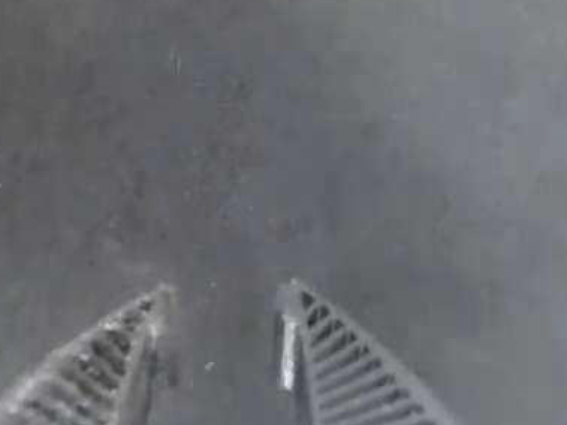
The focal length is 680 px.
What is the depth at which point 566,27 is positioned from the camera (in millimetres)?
245

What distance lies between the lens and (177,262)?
0.577ft

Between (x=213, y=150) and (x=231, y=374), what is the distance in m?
0.06

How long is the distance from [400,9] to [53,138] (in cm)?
12.0

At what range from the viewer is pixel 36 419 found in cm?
9.1

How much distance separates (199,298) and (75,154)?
1.94 inches

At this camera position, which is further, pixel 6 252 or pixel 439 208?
pixel 439 208

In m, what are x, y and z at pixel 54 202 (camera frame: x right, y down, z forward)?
(-0.058, -0.002, 0.168)

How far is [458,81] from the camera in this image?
0.22 metres

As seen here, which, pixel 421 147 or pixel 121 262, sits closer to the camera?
pixel 121 262

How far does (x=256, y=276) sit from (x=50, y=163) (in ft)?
0.20

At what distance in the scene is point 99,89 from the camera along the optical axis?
18.0 centimetres

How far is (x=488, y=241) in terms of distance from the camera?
0.693 feet

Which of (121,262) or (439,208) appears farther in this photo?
(439,208)

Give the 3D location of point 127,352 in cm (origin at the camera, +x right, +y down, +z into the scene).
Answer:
(-2.5, 2.3, 10.9)

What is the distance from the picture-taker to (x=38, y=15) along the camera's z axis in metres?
0.18

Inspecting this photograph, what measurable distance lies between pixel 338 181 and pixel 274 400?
0.214ft

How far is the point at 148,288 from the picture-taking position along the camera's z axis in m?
0.17

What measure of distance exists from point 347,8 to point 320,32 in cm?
1.4

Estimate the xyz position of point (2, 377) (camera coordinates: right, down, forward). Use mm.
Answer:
(-65, 38, 153)

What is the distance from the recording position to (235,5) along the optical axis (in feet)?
0.67
